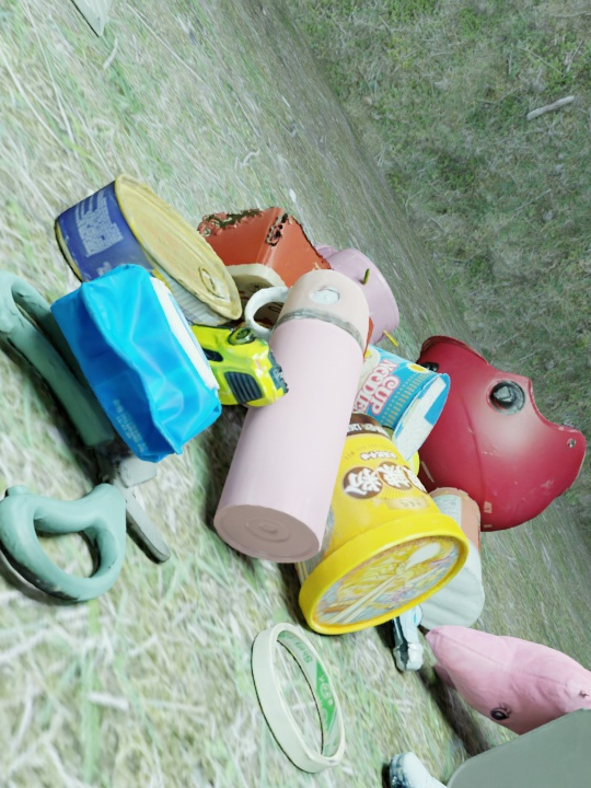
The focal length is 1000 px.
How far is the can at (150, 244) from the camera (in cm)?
64.6
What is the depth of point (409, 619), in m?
0.801
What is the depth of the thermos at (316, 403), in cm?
64.7
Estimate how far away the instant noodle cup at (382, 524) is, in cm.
68.8
